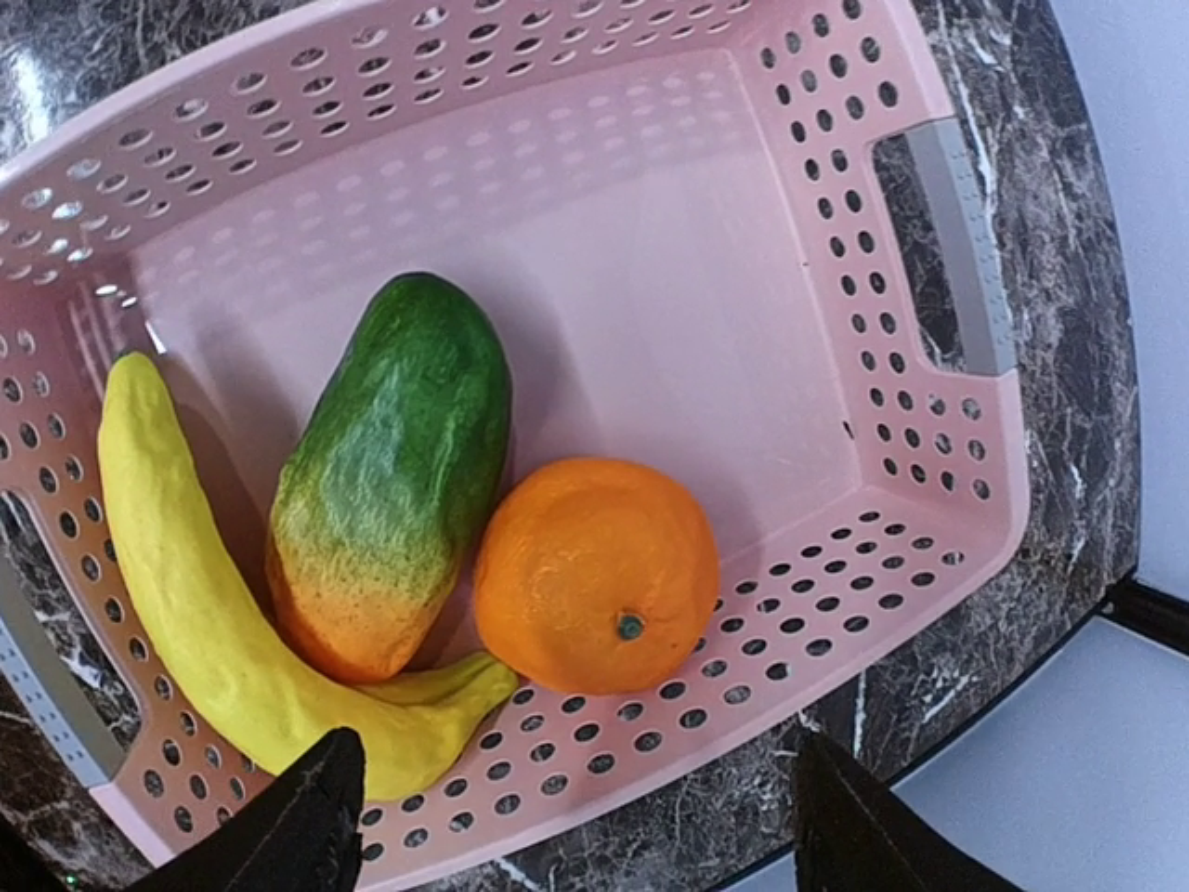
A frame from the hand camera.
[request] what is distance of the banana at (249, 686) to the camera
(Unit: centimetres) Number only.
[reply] 13.9
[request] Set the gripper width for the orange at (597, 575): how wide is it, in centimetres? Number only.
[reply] 6.8
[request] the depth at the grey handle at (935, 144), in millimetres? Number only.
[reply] 149
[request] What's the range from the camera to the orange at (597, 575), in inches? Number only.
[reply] 6.3
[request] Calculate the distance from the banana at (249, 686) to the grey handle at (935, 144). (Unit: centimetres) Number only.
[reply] 23.7
